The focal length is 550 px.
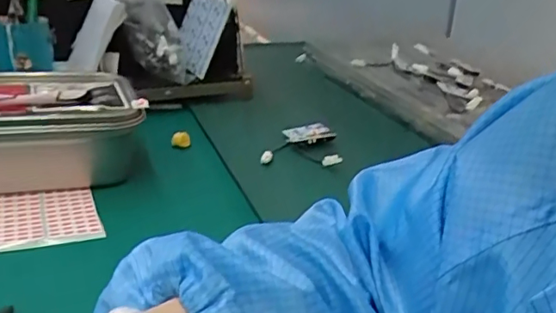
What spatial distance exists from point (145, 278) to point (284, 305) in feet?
0.253

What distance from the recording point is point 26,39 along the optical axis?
2.581ft

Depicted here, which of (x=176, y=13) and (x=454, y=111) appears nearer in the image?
(x=454, y=111)

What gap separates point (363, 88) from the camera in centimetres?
90.6

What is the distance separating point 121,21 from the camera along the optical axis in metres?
0.758

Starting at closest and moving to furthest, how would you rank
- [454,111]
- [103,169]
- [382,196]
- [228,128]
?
[382,196]
[103,169]
[454,111]
[228,128]

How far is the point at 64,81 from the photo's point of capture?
0.677 m

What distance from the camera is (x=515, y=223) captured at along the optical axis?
276 millimetres

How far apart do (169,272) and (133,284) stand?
3.5 centimetres

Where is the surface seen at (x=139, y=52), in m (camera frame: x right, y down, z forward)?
(-0.209, -0.157, 0.831)

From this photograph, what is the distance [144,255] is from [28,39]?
601 mm

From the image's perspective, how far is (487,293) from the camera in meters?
0.294

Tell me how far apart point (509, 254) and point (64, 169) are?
18.27 inches

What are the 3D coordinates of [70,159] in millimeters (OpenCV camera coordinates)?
(-220, 3, 581)

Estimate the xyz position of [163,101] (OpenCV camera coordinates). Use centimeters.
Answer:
(-17.0, -8.3, 82.1)

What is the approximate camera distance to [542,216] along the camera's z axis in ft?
0.889

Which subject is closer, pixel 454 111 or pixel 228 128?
pixel 454 111

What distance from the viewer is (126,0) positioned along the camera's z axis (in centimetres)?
75.8

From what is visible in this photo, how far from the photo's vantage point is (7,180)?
567mm

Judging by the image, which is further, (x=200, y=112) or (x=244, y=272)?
(x=200, y=112)

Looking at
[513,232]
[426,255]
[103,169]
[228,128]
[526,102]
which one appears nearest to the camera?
[513,232]

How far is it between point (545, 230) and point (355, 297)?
13.7 cm

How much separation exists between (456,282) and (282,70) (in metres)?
0.734
